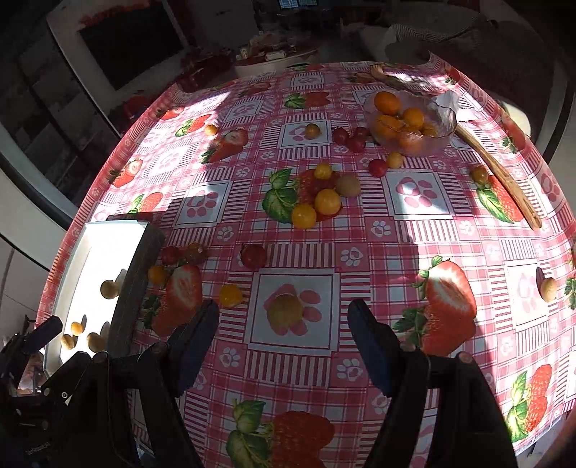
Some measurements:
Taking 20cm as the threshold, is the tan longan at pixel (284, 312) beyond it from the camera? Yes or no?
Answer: No.
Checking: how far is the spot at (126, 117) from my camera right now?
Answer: ~150.2cm.
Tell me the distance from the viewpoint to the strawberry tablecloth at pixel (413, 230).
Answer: ~18.2cm.
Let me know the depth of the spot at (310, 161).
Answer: ~25.5cm.
